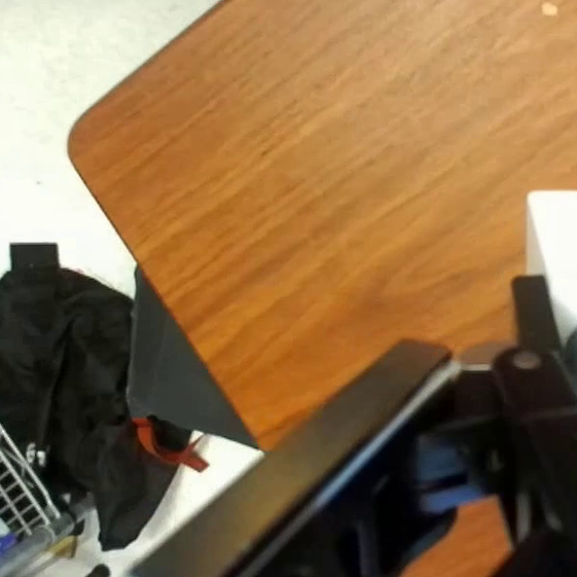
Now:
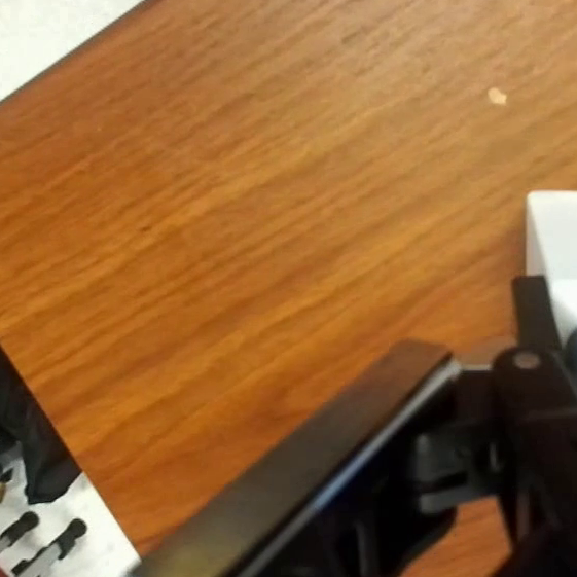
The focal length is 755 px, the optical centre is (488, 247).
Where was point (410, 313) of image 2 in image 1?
[488, 199]
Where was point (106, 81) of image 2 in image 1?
[231, 34]
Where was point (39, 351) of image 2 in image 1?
[177, 270]
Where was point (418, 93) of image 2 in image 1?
[483, 13]
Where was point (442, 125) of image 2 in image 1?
[505, 38]
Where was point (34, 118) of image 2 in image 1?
[172, 72]
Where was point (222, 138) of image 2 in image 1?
[326, 70]
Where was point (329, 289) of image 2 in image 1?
[419, 187]
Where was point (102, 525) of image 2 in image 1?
hidden
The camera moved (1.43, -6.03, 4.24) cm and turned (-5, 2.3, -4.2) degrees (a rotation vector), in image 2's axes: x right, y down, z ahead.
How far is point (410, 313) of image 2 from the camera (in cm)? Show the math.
Same point in image 1: (488, 199)
Lens distortion: small
With the camera's turn undone = (488, 199) rotated by (5, -2.3, 4.2) degrees = (464, 131)
Disparity in y = 131 - 313 = -182 px
Pixels from centre = 131 - 247 = -116 px
Depth = (focal length * move down - pixels from centre * move ahead) / disparity = (755 * (-6.03) - (-116) * 4.24) / (-182) = (-4552.65 - (-491.84)) / (-182) = -4060.81 / (-182) = 22.3 cm
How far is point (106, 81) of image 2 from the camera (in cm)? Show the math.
Same point in image 1: (231, 34)
Lens distortion: small
With the camera's turn undone = (231, 34) rotated by (5, -2.3, 4.2) degrees = (208, -63)
Disparity in y = -63 - 81 = -144 px
Pixels from centre = -63 - 247 = -310 px
Depth = (focal length * move down - pixels from centre * move ahead) / disparity = (755 * (-6.03) - (-310) * 4.24) / (-144) = (-4552.65 - (-1314.4)) / (-144) = -3238.25 / (-144) = 22.5 cm
